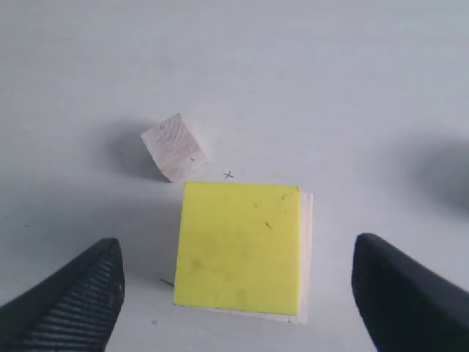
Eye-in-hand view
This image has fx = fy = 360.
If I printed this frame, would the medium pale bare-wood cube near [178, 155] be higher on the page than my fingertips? yes
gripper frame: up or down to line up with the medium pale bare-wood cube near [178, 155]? down
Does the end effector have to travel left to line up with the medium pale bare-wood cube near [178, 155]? yes
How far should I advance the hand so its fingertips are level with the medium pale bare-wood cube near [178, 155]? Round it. 18 cm
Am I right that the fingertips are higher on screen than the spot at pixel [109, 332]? yes
